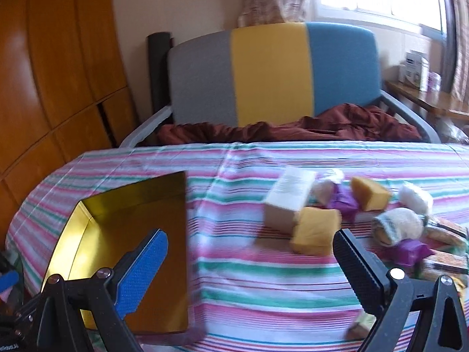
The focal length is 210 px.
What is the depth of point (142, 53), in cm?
114.5
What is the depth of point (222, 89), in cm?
97.7
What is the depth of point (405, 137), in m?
0.551
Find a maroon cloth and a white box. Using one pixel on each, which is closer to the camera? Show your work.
Maroon cloth: pixel (347, 122), depth ≈ 59.9 cm
White box: pixel (288, 194), depth ≈ 28.3 cm
Compare the depths: 28.3 < 59.9
Closer to the camera: white box
